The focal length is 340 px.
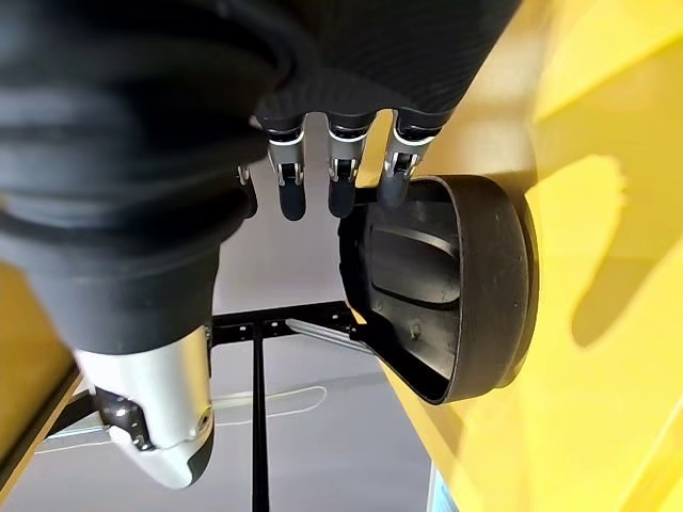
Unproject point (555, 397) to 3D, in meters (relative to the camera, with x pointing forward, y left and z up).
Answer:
(0.196, -0.133, -0.072)

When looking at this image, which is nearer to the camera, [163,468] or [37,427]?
[163,468]

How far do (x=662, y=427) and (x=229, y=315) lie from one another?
1.970 ft

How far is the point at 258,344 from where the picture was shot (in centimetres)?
61.1

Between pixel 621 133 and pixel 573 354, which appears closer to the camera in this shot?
pixel 621 133

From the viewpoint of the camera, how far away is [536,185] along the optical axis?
0.636 ft

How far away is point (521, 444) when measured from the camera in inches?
9.14

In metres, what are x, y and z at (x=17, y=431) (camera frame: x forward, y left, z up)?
(0.336, 0.312, -0.160)

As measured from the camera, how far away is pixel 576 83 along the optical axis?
0.525 ft

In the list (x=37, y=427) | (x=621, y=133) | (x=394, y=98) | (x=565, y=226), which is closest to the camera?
(x=394, y=98)

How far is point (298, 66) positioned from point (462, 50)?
3.4 cm

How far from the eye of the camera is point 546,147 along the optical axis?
183mm

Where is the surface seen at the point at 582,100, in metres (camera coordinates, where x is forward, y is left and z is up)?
(0.159, -0.121, 0.081)

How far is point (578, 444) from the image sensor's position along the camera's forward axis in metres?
0.18

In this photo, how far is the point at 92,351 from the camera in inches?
2.51

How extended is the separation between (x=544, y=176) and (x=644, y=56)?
0.07m

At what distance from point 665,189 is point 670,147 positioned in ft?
0.05

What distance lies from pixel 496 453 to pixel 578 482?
84mm

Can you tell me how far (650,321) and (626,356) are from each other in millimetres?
21

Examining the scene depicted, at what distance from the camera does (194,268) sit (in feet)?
0.20

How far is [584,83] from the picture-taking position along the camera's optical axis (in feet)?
0.51

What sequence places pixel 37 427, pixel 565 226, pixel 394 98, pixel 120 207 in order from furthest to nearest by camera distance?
pixel 37 427 > pixel 565 226 > pixel 394 98 > pixel 120 207

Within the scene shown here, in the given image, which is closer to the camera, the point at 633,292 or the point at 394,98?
the point at 394,98
